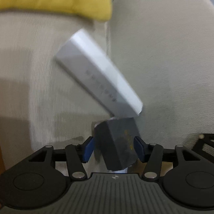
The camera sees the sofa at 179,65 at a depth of 5.7 inches.
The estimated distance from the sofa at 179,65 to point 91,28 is 6.6 inches.
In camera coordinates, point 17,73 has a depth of 4.5 inches.
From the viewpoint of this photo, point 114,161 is 5.3 inches away.
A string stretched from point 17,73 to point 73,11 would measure 5.4 inches.
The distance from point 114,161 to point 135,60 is 6.2 inches.
